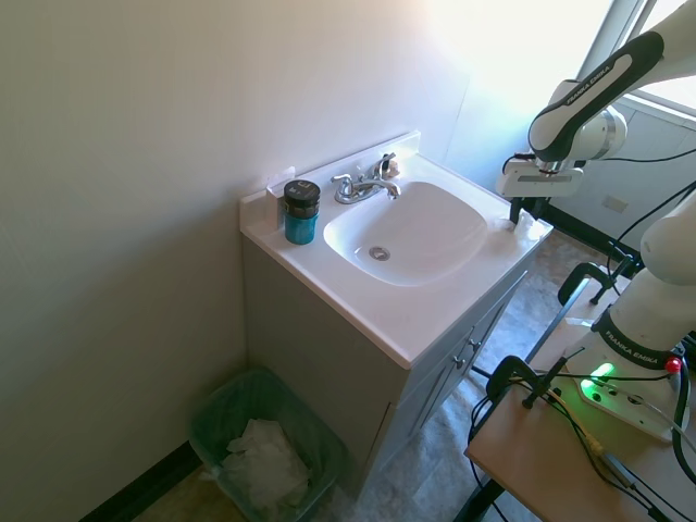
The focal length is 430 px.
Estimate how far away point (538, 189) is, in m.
0.96
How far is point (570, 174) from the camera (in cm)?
95.1
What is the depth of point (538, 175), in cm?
93.9
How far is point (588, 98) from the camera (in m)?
0.70
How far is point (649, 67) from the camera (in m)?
0.62
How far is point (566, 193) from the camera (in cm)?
98.1
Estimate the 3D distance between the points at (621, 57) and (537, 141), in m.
0.18
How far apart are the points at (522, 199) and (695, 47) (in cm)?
42.4
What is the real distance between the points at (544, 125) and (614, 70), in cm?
13.5
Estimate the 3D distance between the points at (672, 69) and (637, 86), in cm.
4.5
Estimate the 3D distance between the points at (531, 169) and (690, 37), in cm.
35.9
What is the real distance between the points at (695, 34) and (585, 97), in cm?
15.0
